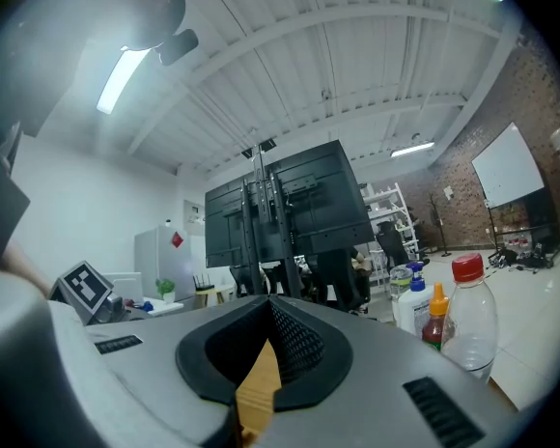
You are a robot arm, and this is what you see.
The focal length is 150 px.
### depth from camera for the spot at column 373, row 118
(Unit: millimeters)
The camera is 2093 millimeters from the spot at column 373, row 118.

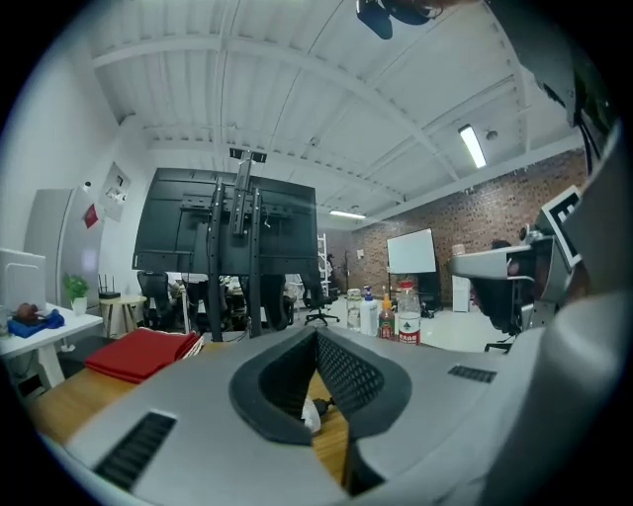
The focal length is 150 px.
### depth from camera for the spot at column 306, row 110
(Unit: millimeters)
The camera is 1651 millimeters from the spot at column 306, row 110.

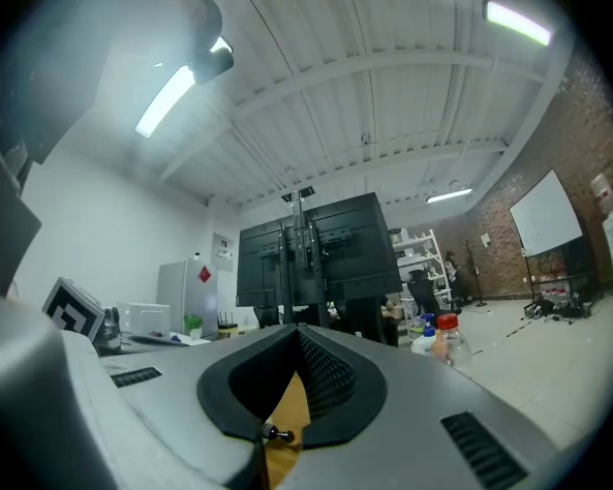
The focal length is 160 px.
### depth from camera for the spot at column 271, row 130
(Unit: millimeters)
The camera is 1843 millimeters from the spot at column 271, row 130.

